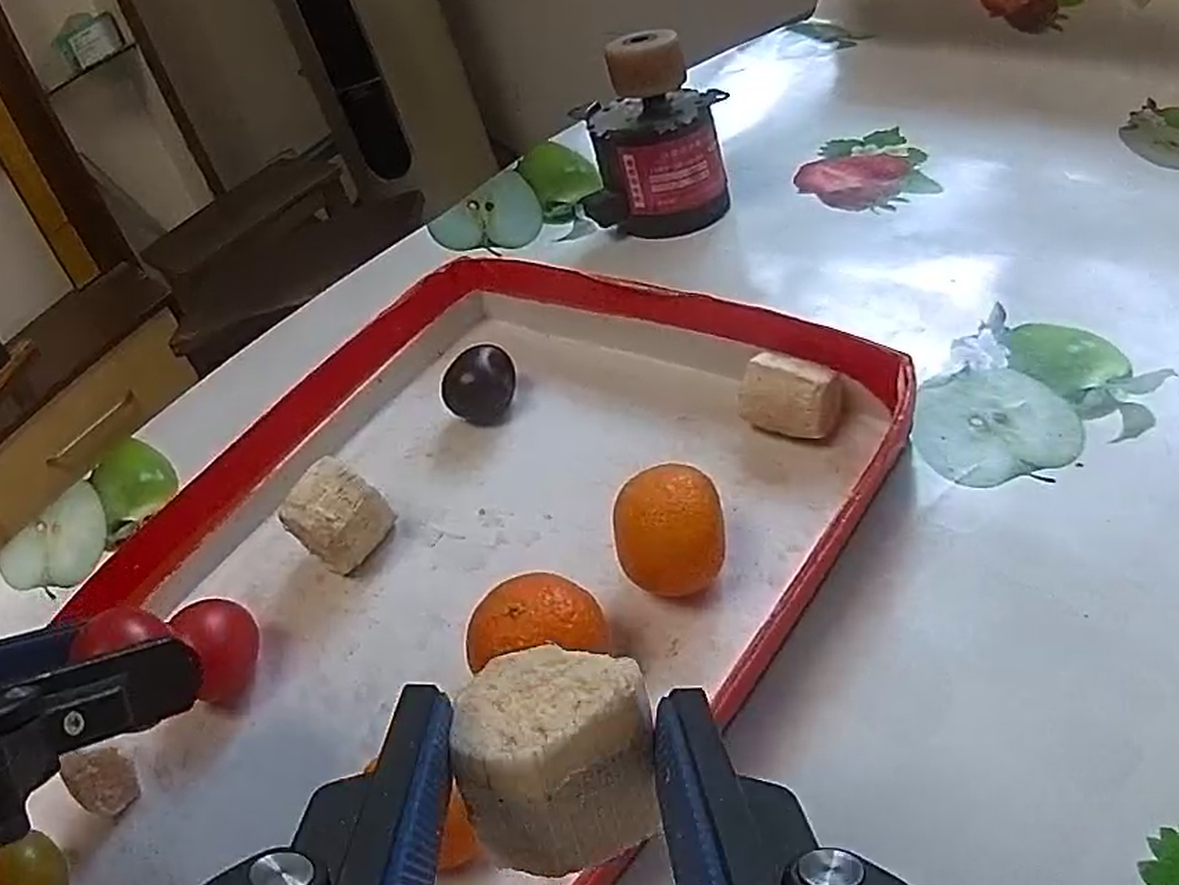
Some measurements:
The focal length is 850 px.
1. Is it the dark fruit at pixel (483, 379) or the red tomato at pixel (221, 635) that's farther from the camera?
dark fruit
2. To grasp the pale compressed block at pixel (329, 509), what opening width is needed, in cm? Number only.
3.3
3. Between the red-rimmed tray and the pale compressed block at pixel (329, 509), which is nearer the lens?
pale compressed block
